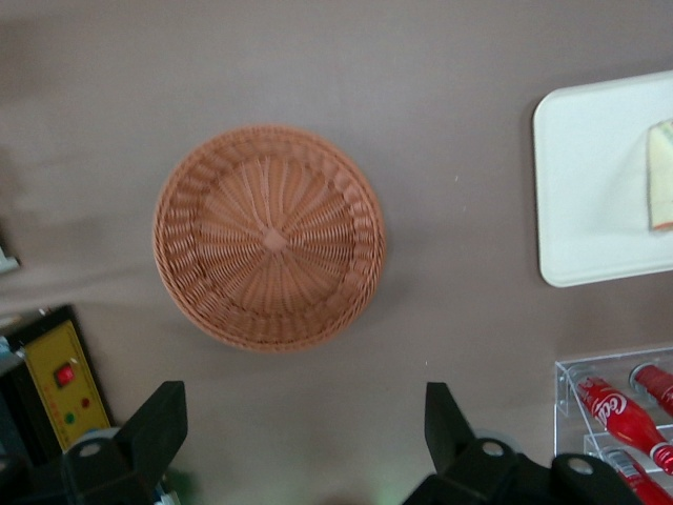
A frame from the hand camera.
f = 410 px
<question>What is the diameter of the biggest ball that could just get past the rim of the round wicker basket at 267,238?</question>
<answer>27 cm.</answer>
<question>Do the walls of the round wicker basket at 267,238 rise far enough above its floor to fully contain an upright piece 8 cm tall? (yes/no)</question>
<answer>No.</answer>
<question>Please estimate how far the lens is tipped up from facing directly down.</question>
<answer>13°.</answer>
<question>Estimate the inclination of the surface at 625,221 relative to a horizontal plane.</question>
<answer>0°.</answer>
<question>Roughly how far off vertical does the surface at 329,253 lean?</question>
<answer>89°.</answer>
